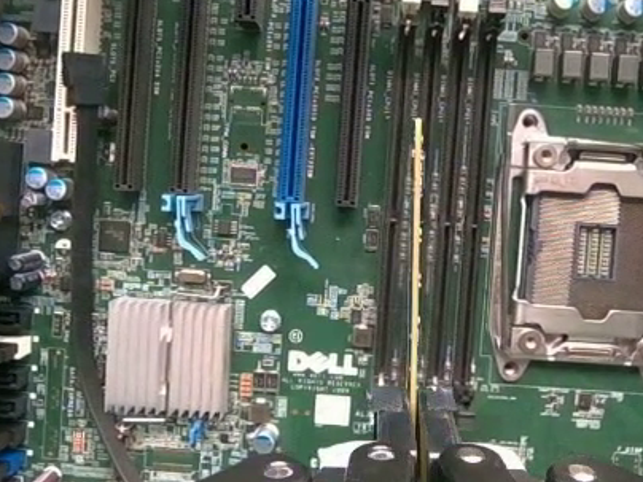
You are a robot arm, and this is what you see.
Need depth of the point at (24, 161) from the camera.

241 millimetres

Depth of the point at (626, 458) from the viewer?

238 millimetres

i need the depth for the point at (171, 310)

237 millimetres

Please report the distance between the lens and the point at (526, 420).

239 millimetres

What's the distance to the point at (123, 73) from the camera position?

229 millimetres

